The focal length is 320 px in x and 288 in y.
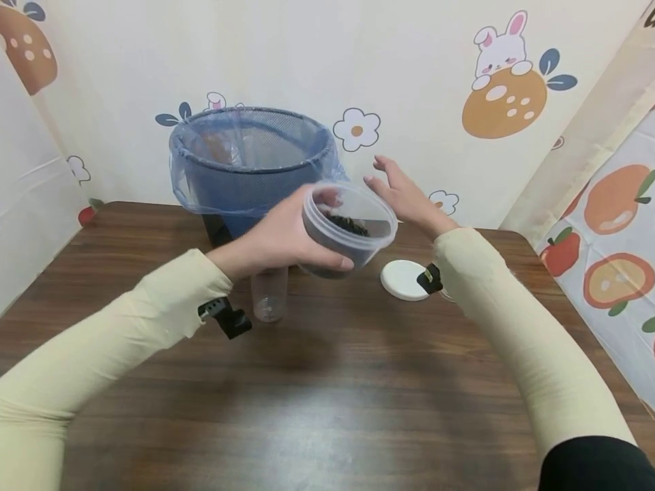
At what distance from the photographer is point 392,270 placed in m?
0.63

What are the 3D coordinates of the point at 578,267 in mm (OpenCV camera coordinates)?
(484, 47, 638)

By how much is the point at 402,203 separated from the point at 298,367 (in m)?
0.30

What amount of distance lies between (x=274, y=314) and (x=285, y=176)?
0.877 ft

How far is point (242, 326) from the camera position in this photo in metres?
0.32

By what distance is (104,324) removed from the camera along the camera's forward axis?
0.25 m

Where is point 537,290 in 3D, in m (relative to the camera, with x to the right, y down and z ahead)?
(0.419, 0.100, 0.656)

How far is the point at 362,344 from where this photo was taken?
511 millimetres

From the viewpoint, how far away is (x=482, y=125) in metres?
0.60

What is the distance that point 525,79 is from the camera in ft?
1.77

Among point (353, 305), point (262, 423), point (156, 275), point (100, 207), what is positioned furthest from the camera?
point (100, 207)

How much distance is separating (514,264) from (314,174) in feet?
1.77

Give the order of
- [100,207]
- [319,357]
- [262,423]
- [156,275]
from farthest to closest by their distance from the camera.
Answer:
[100,207]
[319,357]
[262,423]
[156,275]

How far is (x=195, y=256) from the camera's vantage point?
0.28m

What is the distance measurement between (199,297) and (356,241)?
0.15m

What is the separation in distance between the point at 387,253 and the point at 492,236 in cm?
29.1

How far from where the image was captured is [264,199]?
0.45m

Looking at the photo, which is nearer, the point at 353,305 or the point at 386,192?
the point at 386,192

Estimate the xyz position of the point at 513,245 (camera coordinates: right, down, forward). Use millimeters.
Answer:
(438, -1, 771)

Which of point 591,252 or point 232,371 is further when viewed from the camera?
point 591,252

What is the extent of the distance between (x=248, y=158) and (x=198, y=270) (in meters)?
0.39

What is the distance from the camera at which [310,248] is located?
0.964 ft
